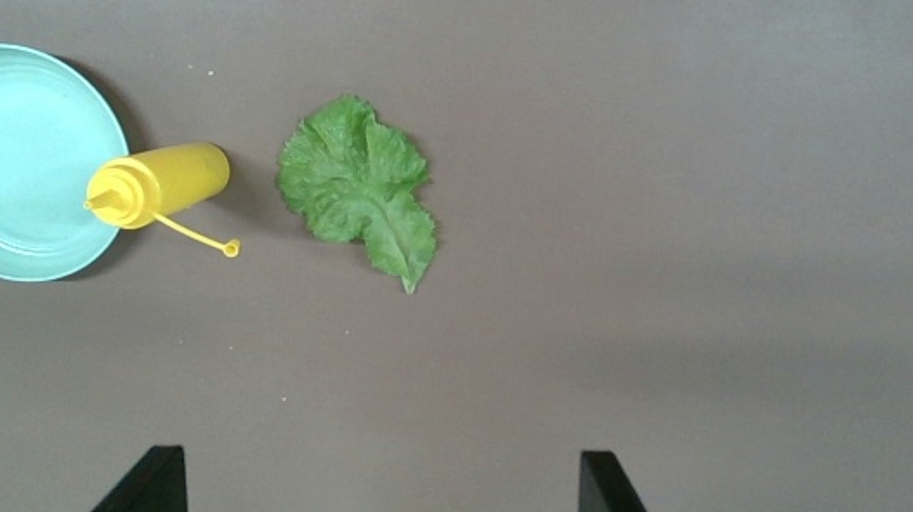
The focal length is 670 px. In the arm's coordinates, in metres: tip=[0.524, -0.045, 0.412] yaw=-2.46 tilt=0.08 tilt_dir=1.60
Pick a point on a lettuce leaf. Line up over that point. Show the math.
Lettuce leaf: at (363, 184)
Going straight down, the gripper lands at: (439, 204)
Offset right in the image ≈ -0.062 m
Offset up in the image ≈ 0.019 m
Image right, in the arm's axes = (cos(yaw), sin(yaw)) = (cos(-2.46), sin(-2.46)) = (-0.777, -0.630)
Image up, in the arm's axes = (-sin(yaw), cos(yaw)) = (0.630, -0.777)
Move = offset right × image right + offset up × image up = -0.062 × (-0.777, -0.630) + 0.019 × (0.630, -0.777) = (0.060, 0.024) m
New position = tip + move = (0.524, -0.045) + (0.060, 0.024) = (0.584, -0.021) m
Distance to move = √(0.060² + 0.024²) = 0.065 m
Lined up before moving (within 0.02 m)? 0.065 ≥ 0.02, so no
